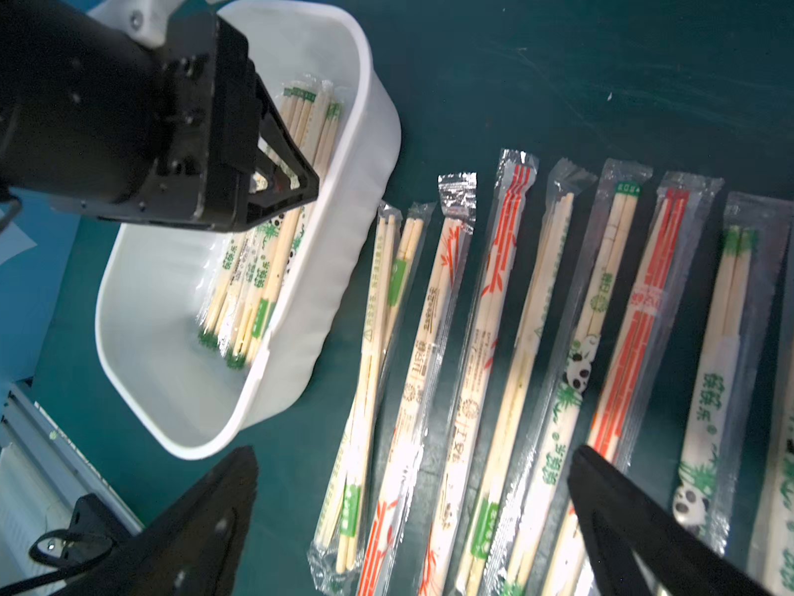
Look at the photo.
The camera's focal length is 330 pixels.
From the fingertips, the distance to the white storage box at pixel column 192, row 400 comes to 19.3 centimetres.
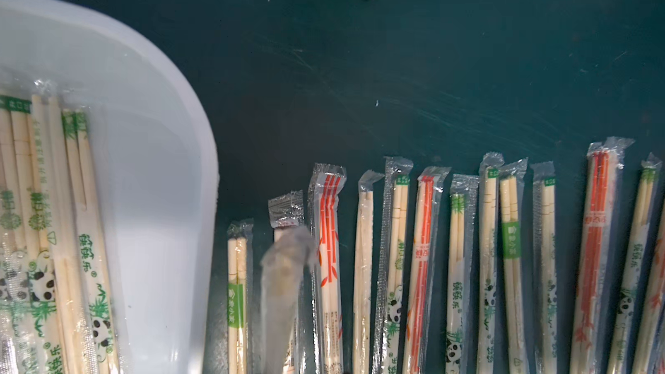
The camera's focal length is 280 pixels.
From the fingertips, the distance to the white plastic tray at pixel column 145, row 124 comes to 14.4 centimetres.
